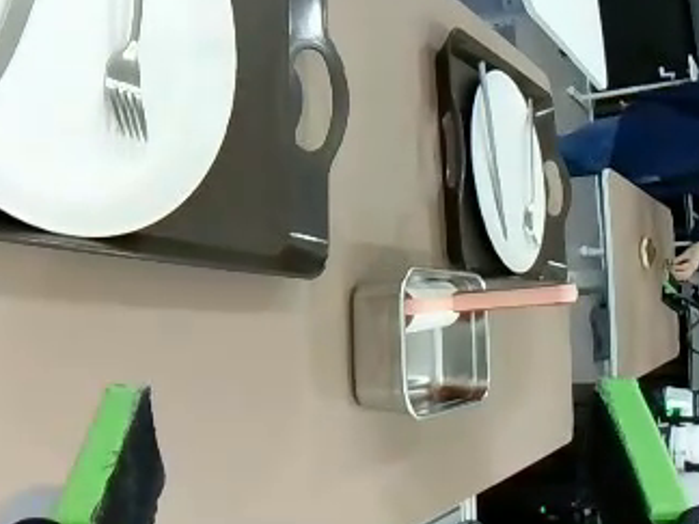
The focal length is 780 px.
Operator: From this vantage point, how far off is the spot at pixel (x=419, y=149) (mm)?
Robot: That's 798 mm.
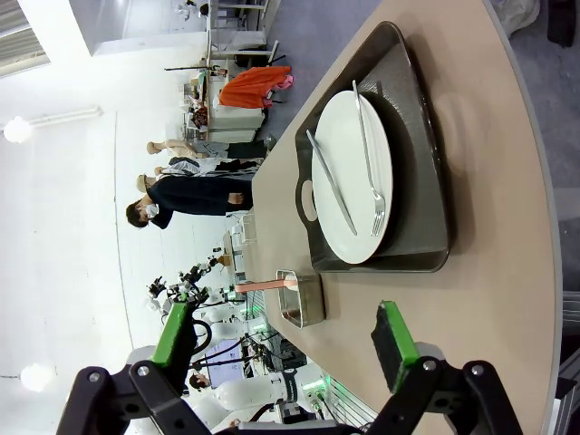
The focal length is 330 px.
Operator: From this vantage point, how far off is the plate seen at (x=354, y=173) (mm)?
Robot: That's 478 mm.
